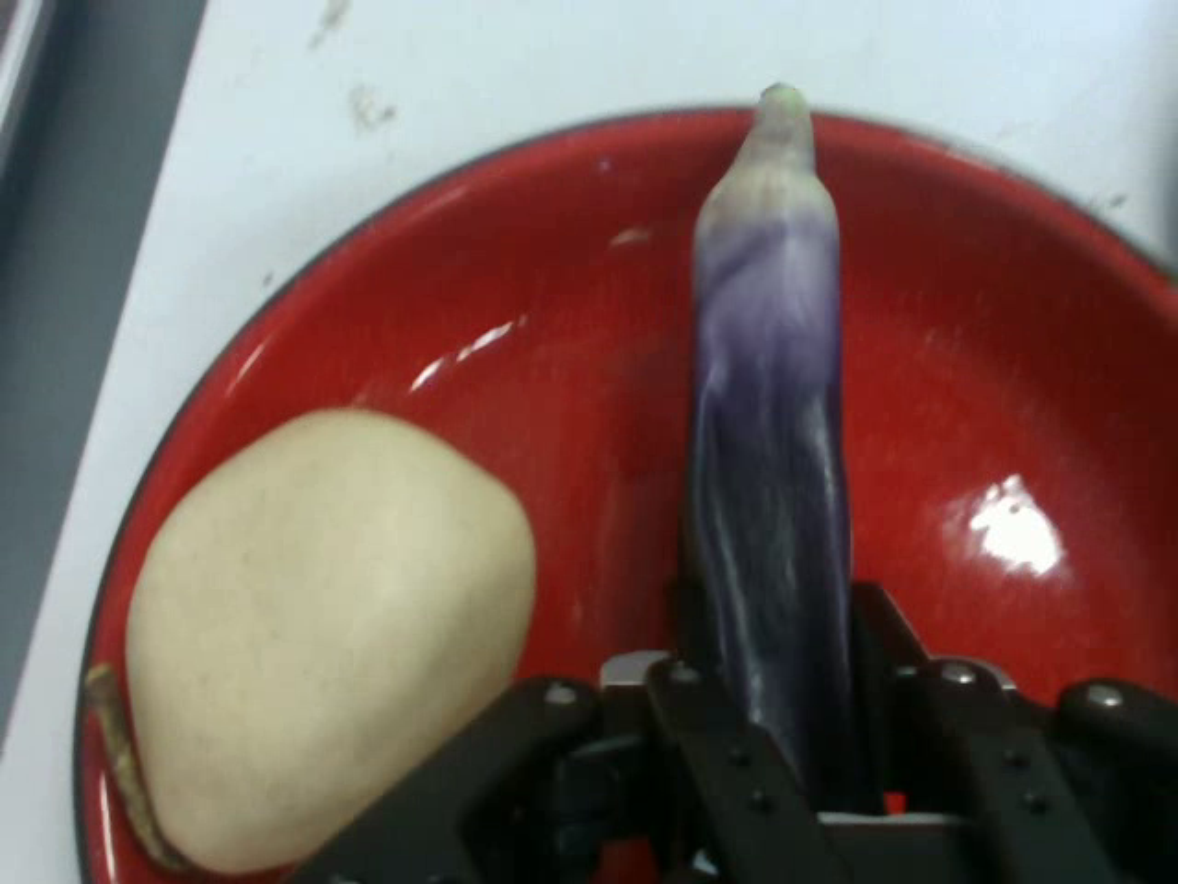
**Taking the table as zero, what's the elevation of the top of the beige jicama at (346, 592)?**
It reaches 6.1 cm.

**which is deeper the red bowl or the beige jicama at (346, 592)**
My answer is the red bowl.

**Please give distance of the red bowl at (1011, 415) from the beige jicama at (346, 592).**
I'd say 14.7 cm.

